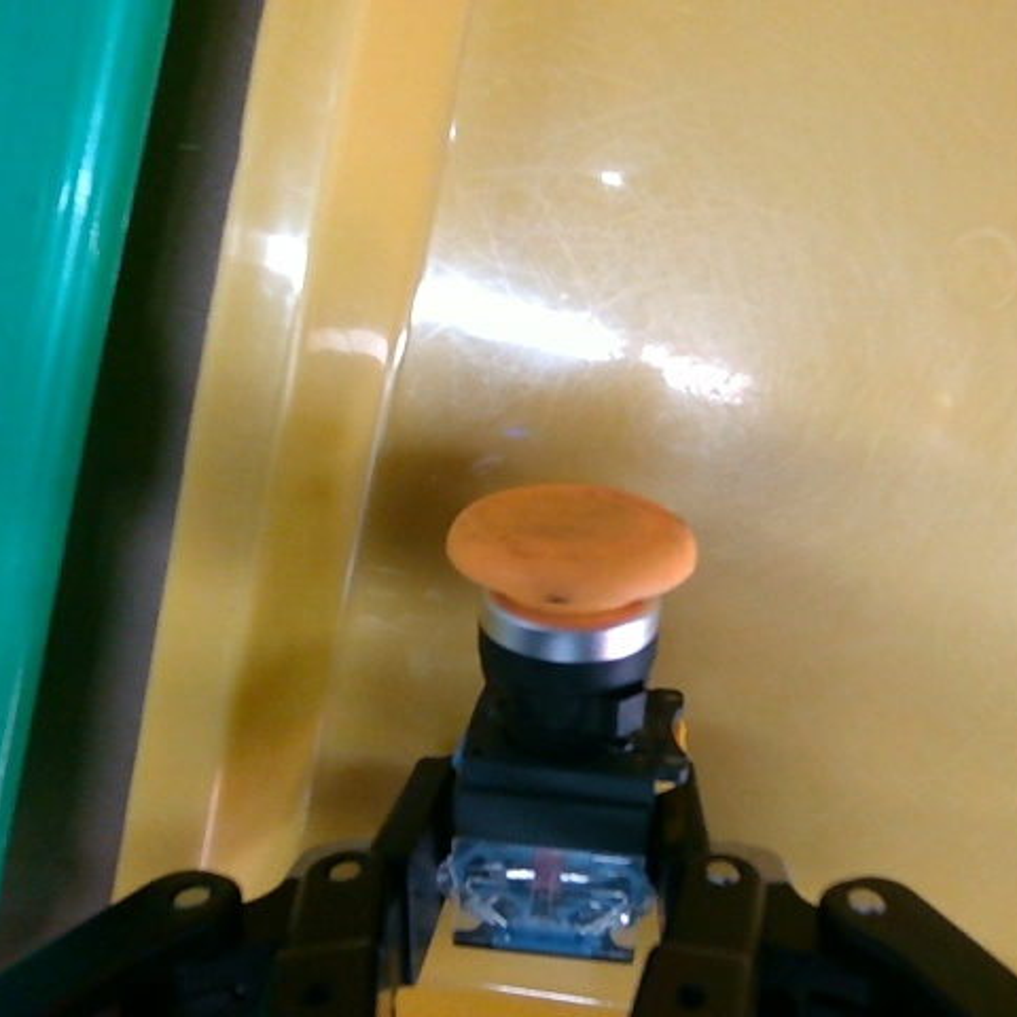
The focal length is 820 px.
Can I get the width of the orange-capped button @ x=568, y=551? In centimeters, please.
My estimate is 4 centimeters.

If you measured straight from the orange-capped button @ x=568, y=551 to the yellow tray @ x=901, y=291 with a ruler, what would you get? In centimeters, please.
Estimated: 9 centimeters.

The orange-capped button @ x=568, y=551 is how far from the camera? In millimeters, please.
Its depth is about 125 millimeters.

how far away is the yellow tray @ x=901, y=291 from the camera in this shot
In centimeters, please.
Roughly 16 centimeters.

